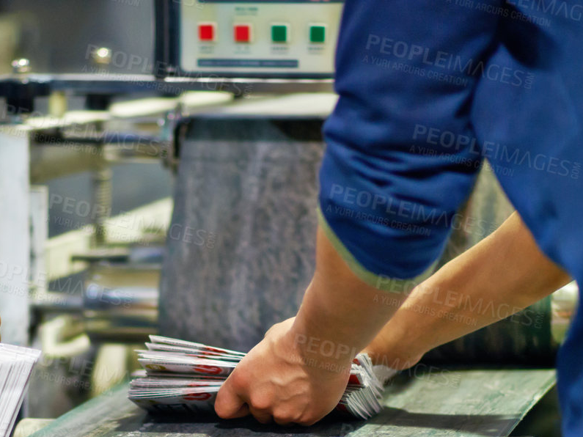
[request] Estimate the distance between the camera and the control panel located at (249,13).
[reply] 1.95 metres
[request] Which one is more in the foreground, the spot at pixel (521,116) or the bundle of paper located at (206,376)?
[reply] the spot at pixel (521,116)
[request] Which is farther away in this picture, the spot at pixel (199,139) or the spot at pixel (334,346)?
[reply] the spot at pixel (199,139)
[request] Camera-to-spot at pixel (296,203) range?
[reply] 1.97 metres
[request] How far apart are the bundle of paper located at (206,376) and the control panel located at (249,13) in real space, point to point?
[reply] 0.49 metres
